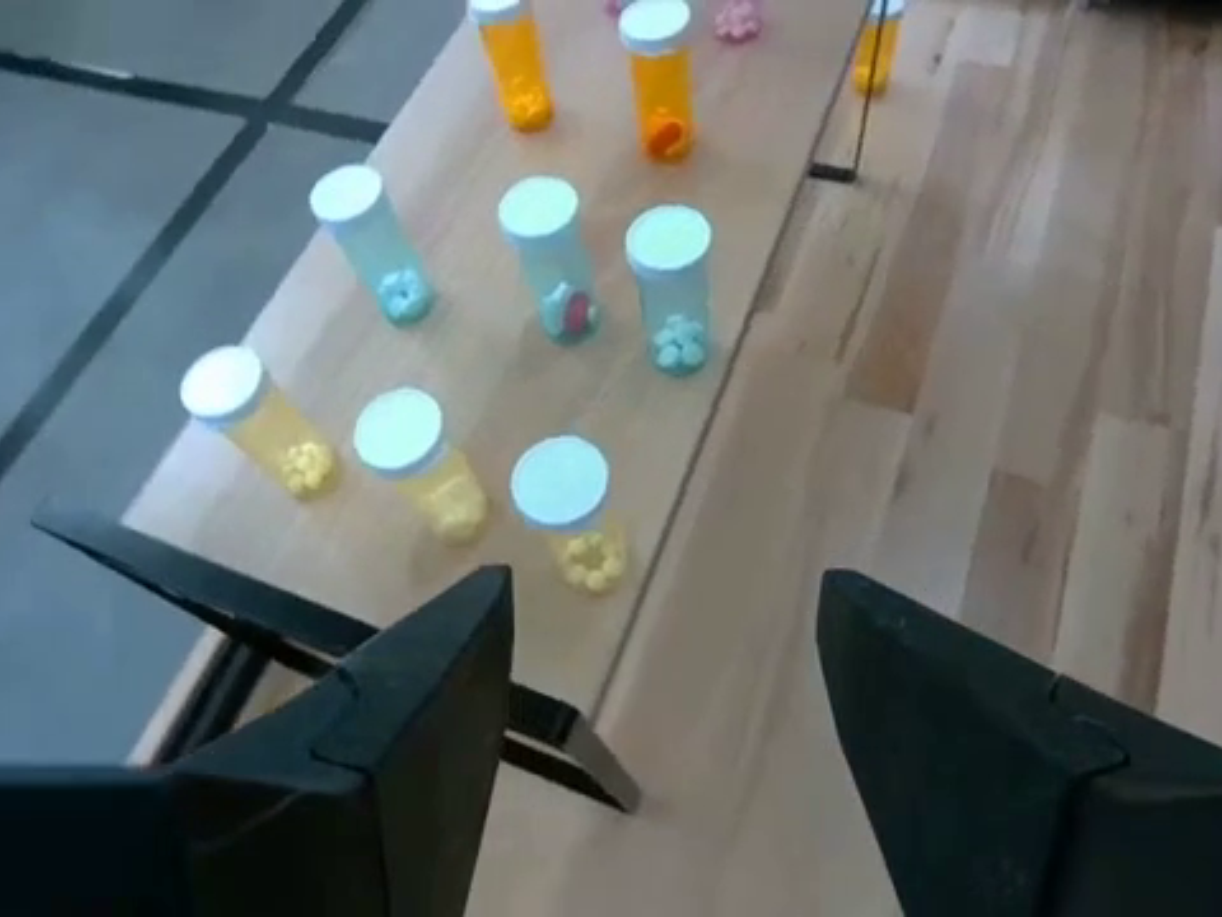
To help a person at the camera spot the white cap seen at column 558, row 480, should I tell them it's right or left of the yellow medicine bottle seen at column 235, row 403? right
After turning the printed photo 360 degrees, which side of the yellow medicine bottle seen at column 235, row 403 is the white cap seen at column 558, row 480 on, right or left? right
